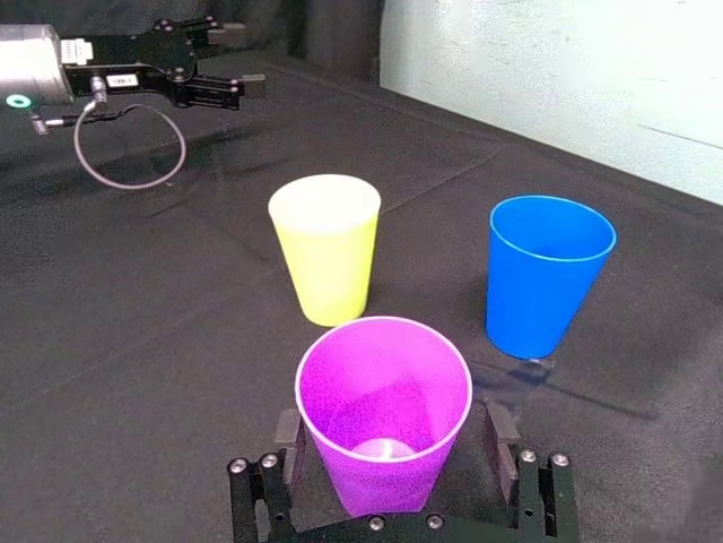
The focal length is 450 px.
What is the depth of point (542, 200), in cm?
25.7
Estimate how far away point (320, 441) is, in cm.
15.7
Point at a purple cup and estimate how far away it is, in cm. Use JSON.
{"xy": [382, 390], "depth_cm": 20.9}
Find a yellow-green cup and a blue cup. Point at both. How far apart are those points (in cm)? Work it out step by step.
Yellow-green cup: at (324, 215), depth ≈ 28.9 cm
Blue cup: at (550, 243), depth ≈ 27.0 cm
Gap across the image ≈ 14.0 cm
Depth gap = 28.9 - 27.0 = 1.9 cm
Straight-line distance = sqrt(gap across the image^2 + depth gap^2) = sqrt(14.0^2 + 1.9^2) = 14.1 cm
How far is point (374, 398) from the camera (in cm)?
21.1
